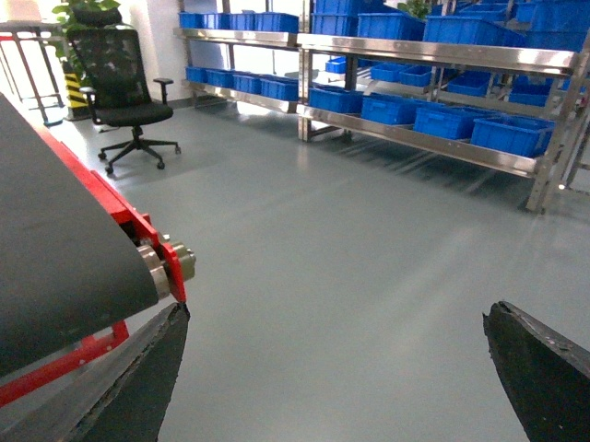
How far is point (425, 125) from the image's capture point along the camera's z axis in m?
2.485

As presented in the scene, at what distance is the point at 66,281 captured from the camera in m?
0.461

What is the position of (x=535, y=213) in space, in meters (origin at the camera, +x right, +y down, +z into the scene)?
(1.452, -0.099, 2.292)

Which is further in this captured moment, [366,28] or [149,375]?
[366,28]

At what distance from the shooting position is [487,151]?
87.08 inches

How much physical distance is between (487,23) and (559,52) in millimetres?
489

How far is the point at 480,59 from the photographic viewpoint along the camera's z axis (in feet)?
6.701

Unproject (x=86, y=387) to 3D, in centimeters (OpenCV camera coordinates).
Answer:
(-4.0, 2.9, 6.9)

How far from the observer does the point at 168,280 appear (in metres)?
0.528

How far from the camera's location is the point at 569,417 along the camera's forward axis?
0.245 ft

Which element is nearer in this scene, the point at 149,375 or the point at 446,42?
the point at 149,375

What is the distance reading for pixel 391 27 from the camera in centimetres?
238.7

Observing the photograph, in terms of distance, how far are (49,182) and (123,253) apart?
1.085 ft

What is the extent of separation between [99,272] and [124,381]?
471 millimetres

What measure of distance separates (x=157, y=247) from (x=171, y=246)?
4.5 cm

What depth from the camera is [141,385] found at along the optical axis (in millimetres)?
75

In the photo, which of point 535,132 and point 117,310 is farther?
point 535,132

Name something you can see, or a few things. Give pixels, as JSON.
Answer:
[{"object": "bottom shelf", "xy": [433, 145]}]
